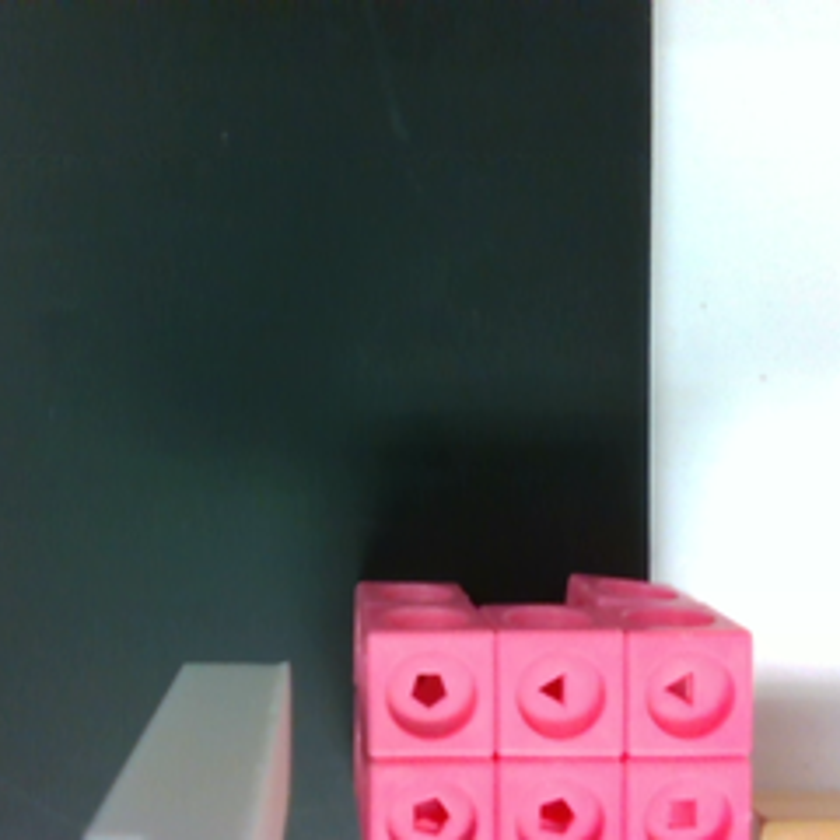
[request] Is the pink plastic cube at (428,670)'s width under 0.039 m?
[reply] Yep
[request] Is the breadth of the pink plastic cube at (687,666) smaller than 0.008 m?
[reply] Nope
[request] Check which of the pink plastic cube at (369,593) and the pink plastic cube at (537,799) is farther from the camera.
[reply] The pink plastic cube at (369,593)
